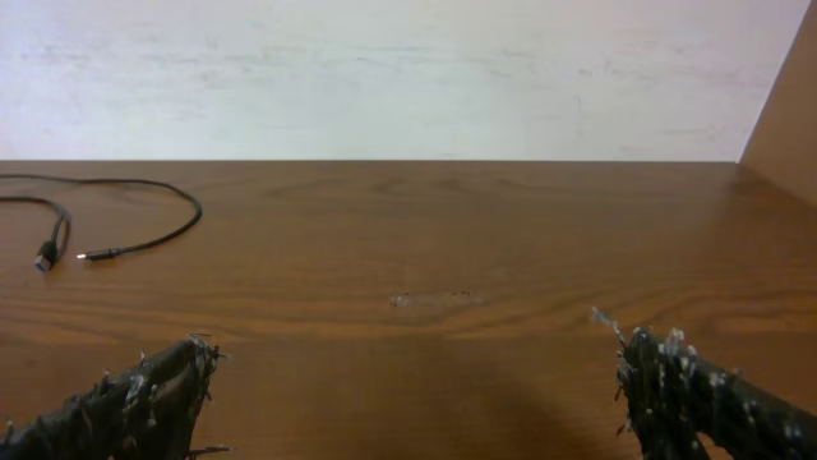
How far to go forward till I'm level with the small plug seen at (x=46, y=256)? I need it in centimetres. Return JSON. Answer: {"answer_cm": 26.3}
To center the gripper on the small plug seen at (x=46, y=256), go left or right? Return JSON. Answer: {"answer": "left"}
